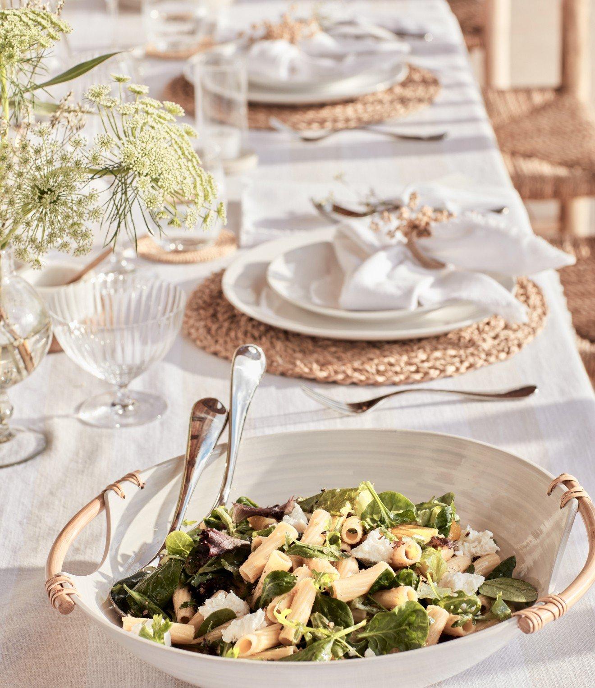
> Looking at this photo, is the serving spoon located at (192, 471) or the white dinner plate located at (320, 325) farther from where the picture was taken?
The white dinner plate is further.
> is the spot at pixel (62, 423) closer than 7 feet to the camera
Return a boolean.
True
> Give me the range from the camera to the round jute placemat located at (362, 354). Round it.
It's roughly 4 feet from the lens.
